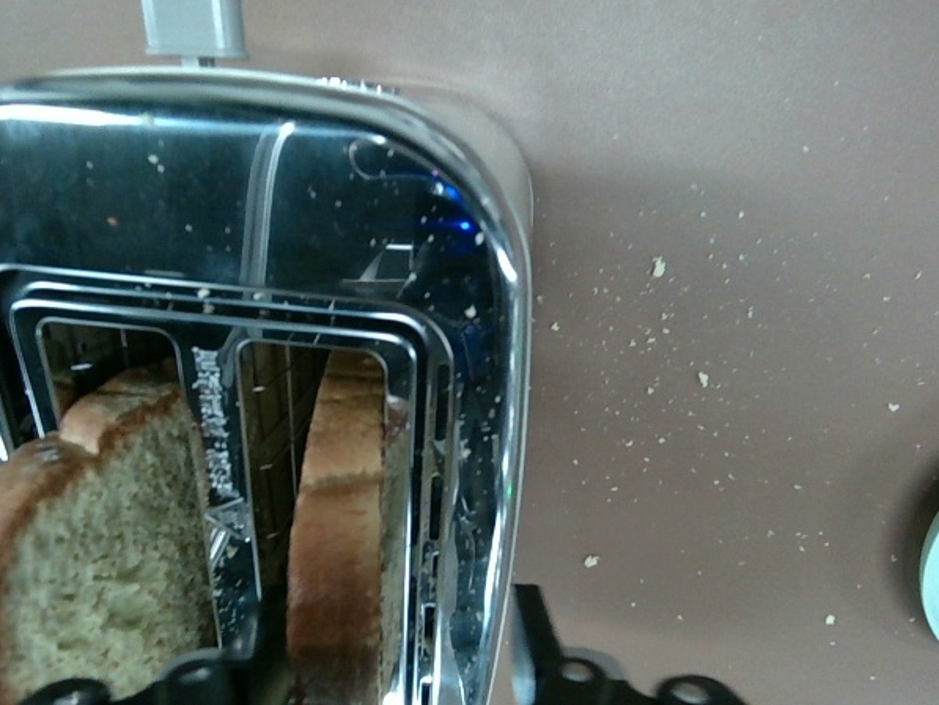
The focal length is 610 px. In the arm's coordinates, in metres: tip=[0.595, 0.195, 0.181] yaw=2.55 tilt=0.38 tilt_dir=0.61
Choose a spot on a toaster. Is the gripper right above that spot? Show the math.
Toaster: pixel (327, 188)
Spot straight below the gripper: (406, 599)
Error right in the image: about -0.011 m
Error up in the image: about 0.110 m
Image right, in the arm's axes = (cos(yaw), sin(yaw)) = (cos(2.55), sin(2.55)) = (-0.830, 0.558)
Image up, in the arm's axes = (-sin(yaw), cos(yaw)) = (-0.558, -0.830)
Move = error right * image right + error up * image up = -0.011 * (-0.830, 0.558) + 0.110 * (-0.558, -0.830) = (-0.052, -0.097) m
Target = tip + move = (0.595, 0.195) + (-0.052, -0.097) = (0.543, 0.098) m
Length of the move = sqrt((-0.052)^2 + (-0.097)^2) = 0.110 m
Lined up (within 0.02 m)? 0.110 >= 0.02, so no
